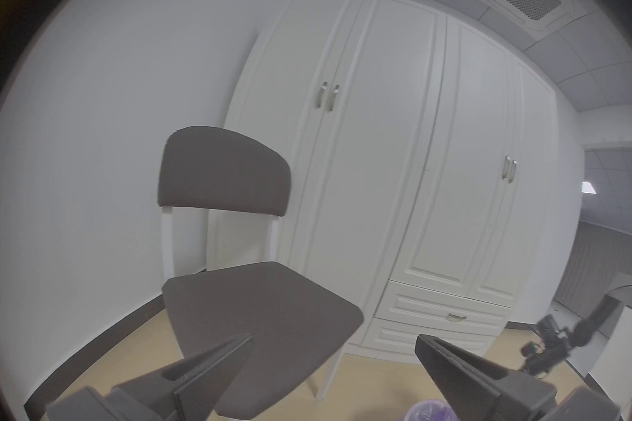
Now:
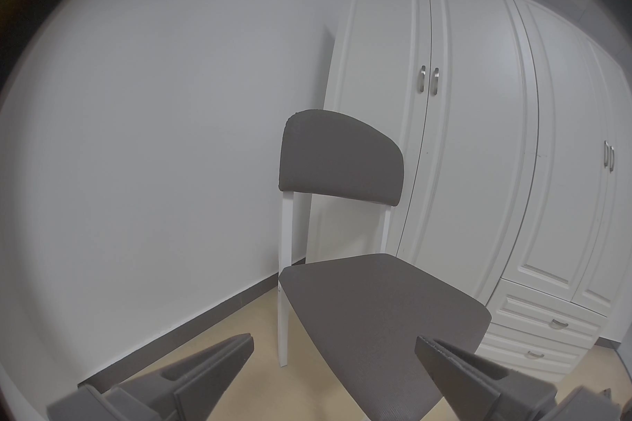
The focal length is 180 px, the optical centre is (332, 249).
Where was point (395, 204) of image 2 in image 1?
[282, 214]
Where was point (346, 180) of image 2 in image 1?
[224, 194]
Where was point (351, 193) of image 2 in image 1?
[231, 206]
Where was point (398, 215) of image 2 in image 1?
[287, 224]
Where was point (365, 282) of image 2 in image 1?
[239, 290]
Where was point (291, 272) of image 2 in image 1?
[174, 283]
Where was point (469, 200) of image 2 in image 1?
[354, 210]
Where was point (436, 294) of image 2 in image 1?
[308, 299]
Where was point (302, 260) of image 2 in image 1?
[204, 269]
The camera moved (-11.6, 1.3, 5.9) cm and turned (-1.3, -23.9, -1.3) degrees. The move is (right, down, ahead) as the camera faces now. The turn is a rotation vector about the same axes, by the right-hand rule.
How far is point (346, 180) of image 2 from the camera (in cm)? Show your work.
Match in image 1: (224, 194)
Lens distortion: too large to triangulate
Depth by eye ≈ 41.2 cm
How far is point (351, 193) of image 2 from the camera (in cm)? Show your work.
Match in image 1: (231, 206)
Lens distortion: too large to triangulate
Depth by eye ≈ 43.7 cm
